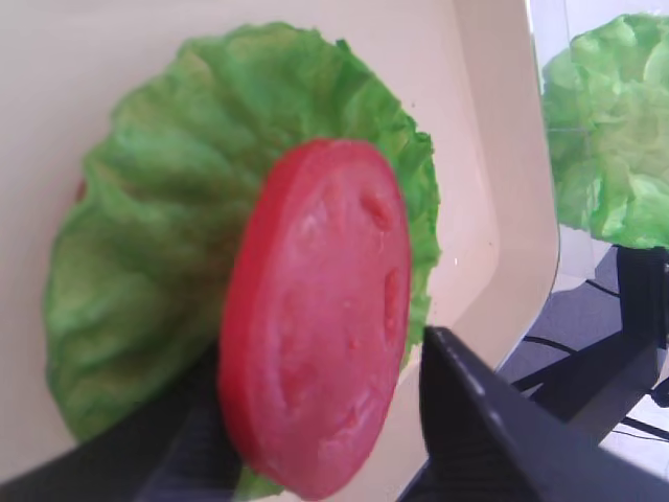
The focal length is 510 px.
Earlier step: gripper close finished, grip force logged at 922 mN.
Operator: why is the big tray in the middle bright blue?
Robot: The big tray isn't blue, it's a pale off-white.
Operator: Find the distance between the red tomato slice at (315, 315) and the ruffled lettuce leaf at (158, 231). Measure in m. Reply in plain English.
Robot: Looks like 0.039 meters.
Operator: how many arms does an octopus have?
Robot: An octopus has eight arms.
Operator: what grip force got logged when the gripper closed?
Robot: 922 mN
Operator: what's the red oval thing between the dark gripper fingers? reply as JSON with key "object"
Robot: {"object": "tomato slice"}
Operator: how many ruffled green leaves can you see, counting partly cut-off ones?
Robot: There are two ruffled green leaves in view.
